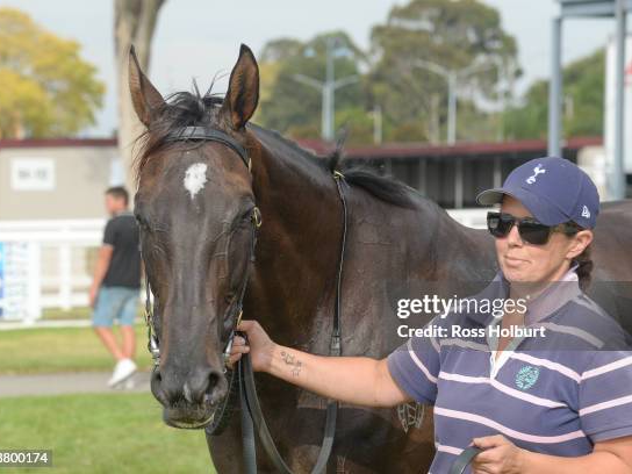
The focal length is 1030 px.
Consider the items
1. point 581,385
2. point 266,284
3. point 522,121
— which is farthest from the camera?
point 522,121

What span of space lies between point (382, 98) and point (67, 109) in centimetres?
2467

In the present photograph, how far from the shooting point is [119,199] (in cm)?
1066

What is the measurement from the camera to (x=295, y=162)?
3.69 metres

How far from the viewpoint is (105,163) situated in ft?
109

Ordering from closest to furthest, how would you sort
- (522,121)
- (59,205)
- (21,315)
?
(21,315), (59,205), (522,121)

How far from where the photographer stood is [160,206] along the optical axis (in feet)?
9.58

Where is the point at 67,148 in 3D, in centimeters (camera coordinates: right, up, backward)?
(-808, 290, -3343)

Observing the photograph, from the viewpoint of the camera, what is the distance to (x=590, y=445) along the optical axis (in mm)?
2517

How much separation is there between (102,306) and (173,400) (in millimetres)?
7837

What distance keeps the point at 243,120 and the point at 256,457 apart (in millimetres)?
1152

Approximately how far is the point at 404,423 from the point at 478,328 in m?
0.97

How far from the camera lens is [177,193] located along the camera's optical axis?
2923mm

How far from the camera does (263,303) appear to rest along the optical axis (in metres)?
3.52

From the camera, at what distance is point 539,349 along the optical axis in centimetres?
256

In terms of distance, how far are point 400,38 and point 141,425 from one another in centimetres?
7404

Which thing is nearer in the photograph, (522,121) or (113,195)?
(113,195)

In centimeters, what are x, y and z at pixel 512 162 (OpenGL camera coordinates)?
(763, 290, -3972)

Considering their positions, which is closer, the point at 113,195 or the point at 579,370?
the point at 579,370

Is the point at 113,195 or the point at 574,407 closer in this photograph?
the point at 574,407

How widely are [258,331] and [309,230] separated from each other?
0.51m

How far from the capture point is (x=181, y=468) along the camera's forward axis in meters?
6.66

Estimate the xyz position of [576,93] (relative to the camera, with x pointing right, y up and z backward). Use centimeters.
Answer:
(1963, 1080, -7712)
